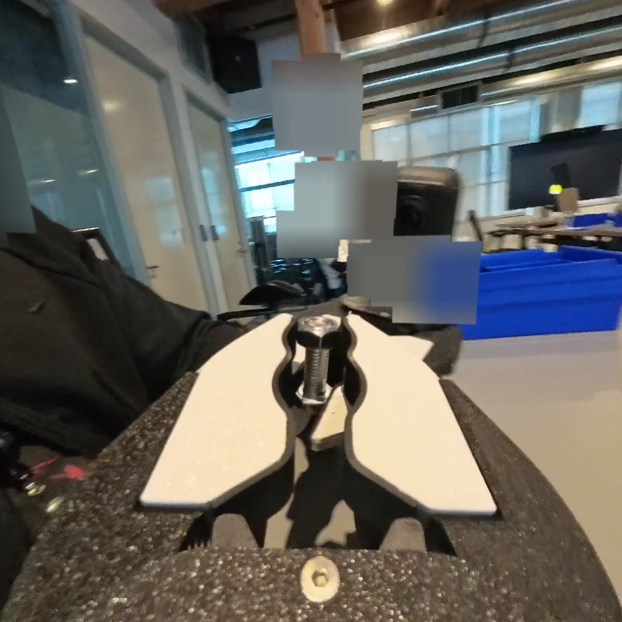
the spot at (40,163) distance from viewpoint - 7 ft
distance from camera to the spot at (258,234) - 7 ft
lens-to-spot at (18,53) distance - 7 ft
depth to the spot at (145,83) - 10 ft
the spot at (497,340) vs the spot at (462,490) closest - The spot at (462,490)
